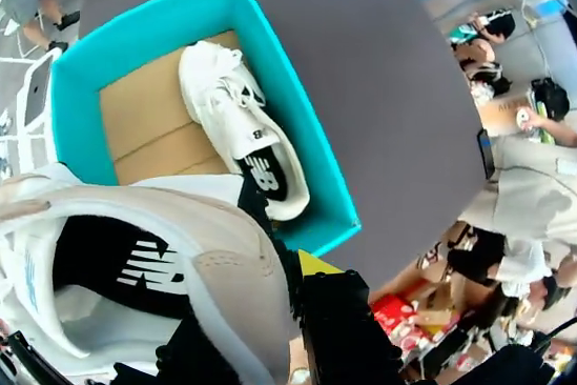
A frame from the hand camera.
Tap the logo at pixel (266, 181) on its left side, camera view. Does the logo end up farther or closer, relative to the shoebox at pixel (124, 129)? Farther.
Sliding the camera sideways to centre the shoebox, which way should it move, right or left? Left.
